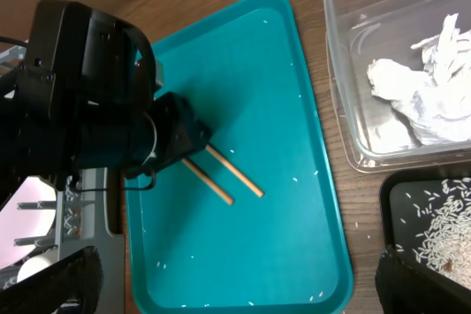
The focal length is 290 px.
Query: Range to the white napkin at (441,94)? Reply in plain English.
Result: The white napkin at (441,94) lies at roughly 259 millimetres from the camera.
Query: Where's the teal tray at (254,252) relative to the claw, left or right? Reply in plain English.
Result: The side of the gripper that the teal tray at (254,252) is on is the right.
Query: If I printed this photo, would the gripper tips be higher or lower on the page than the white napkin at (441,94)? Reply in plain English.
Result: In the photo, the gripper tips appear lower than the white napkin at (441,94).
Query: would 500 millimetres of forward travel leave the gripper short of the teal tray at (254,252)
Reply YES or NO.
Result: NO
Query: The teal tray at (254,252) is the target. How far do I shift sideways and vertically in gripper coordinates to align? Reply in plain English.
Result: The alignment correction needed for the teal tray at (254,252) in gripper coordinates is 20 millimetres right and 182 millimetres down.
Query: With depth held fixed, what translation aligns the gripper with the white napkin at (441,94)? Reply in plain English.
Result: The in-plane displacement between the gripper axis and the white napkin at (441,94) amounts to 184 millimetres right and 16 millimetres up.
